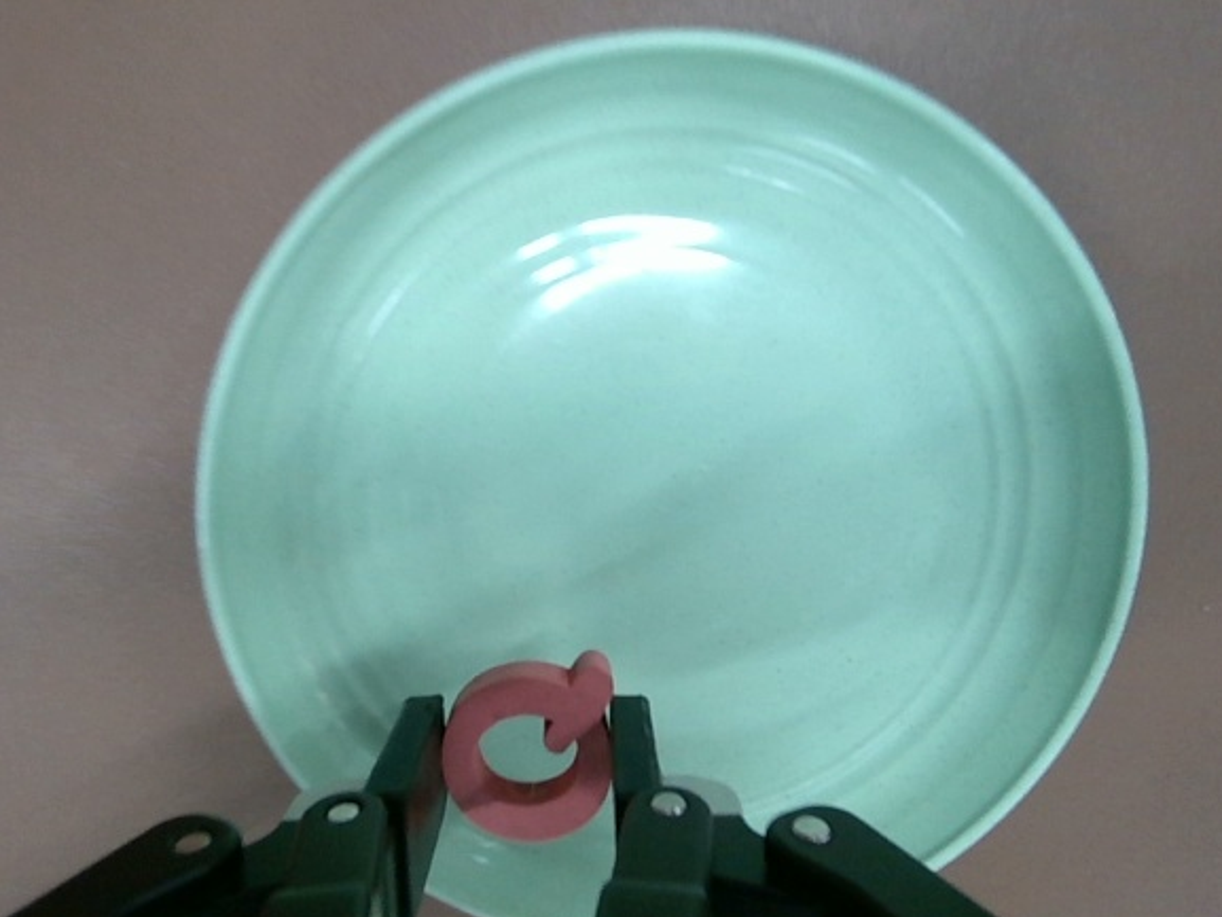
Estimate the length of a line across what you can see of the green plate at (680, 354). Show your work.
True size ≈ 19.1 cm
Edge pixels: (217, 370), (1143, 489)
Apparent size = √((1143 − 217)² + (489 − 370)²) = 934 px
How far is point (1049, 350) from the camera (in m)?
0.173
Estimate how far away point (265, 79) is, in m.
0.181
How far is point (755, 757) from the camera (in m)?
0.200
